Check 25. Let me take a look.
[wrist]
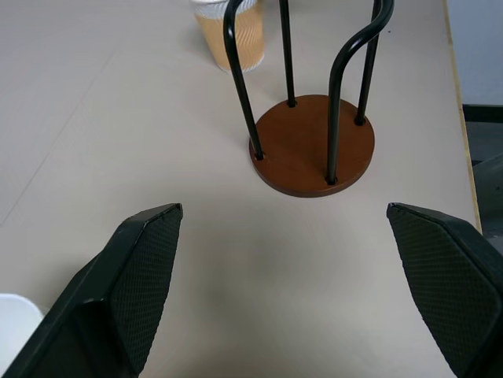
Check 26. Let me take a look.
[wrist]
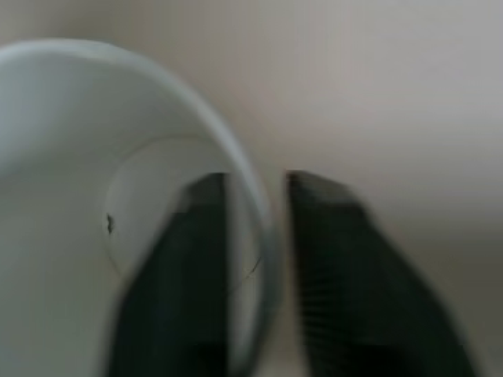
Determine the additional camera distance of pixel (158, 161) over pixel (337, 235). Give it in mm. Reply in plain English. It's 70 millimeters farther away.
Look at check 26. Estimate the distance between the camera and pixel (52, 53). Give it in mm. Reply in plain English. Looks like 95 millimeters.
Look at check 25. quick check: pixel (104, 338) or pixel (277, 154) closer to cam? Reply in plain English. Pixel (104, 338) is closer to the camera.
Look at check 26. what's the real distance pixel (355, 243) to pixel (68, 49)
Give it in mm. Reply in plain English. Straight line: 60 millimeters.
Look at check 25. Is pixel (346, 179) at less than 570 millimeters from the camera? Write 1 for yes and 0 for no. 1
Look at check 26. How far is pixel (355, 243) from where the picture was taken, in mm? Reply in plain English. Its depth is about 75 millimeters.
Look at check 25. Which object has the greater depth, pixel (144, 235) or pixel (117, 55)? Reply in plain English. Pixel (117, 55) is the farther one.
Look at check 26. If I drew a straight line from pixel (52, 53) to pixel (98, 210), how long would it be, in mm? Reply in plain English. About 62 millimeters apart.
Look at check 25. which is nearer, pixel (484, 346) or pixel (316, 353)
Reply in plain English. Closer: pixel (484, 346)
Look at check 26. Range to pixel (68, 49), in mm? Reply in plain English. The depth is 95 millimeters.
